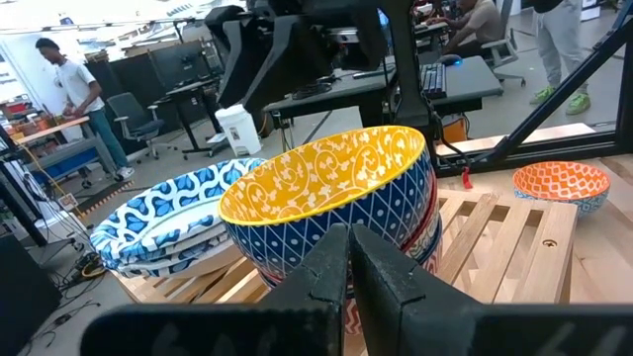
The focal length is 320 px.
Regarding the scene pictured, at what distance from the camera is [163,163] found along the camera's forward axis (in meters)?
4.42

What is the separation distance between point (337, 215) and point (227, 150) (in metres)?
4.18

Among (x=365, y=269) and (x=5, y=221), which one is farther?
(x=5, y=221)

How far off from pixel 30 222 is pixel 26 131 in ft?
4.71

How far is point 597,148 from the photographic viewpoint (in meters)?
0.61

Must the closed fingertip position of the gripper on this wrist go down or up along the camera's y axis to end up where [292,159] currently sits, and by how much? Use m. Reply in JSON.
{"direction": "up", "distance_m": 0.035}

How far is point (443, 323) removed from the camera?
0.04 meters

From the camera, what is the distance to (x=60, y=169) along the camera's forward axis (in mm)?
3764

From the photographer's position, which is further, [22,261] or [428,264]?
[22,261]

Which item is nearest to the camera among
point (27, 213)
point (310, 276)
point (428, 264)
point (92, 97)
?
point (310, 276)

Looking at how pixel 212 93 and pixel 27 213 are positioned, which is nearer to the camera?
pixel 27 213

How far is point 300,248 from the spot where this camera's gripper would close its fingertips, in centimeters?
3.5

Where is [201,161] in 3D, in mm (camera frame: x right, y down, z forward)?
(-1487, -250, 4028)

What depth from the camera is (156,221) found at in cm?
36.6

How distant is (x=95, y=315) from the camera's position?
6.651 ft

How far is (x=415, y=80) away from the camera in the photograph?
59.6 centimetres

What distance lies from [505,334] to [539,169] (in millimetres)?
611

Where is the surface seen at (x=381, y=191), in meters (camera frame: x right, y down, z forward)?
(0.027, 0.004, 0.138)

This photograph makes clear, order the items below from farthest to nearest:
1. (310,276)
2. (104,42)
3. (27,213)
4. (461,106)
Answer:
(104,42) → (27,213) → (461,106) → (310,276)

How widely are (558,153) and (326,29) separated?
2.002ft

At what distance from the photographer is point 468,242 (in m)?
0.26

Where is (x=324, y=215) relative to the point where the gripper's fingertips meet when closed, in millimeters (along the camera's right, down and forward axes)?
(-8, -5, 23)

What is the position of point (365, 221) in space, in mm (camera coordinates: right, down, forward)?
(20, 17, 138)

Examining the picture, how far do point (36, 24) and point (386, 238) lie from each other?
565.7 centimetres

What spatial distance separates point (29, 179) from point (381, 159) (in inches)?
141.74

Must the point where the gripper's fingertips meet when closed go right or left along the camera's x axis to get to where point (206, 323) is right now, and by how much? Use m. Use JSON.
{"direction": "left", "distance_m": 0.023}

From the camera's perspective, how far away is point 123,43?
15.275 feet
